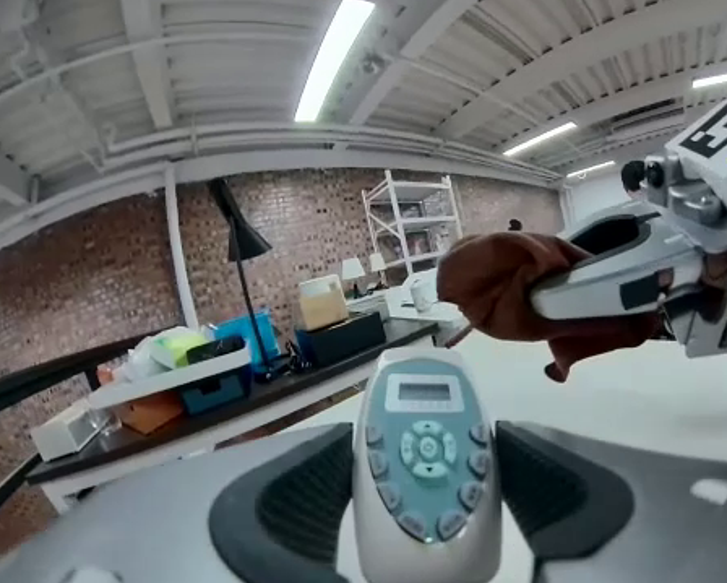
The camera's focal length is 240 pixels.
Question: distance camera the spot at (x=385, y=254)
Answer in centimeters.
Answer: 312.5 centimeters

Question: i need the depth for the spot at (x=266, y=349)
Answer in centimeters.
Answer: 83.0 centimeters

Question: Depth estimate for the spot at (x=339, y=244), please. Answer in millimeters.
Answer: 2946 millimeters

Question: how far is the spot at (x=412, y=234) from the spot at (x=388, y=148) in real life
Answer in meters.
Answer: 1.307 meters

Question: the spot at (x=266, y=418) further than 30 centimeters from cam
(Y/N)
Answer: Y

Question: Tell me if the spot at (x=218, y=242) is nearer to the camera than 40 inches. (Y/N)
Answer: N

